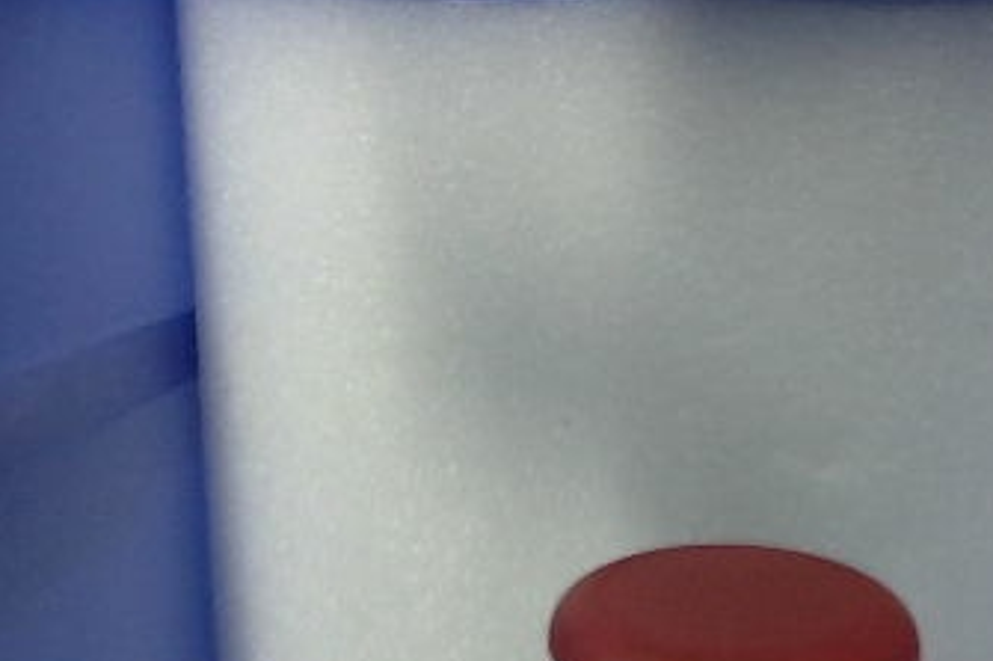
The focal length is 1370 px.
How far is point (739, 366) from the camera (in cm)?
22.6
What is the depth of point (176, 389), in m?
0.218
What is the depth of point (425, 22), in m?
0.217
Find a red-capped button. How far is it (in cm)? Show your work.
Position in the image: (724, 650)
Endpoints: (552, 650), (917, 650)
Size in the image = 917 - 552 = 365 px
Real size ≈ 3.7 cm
Depth = focal length * real size / size in the image = 1370 * 3.7 / 365 = 13.9 cm
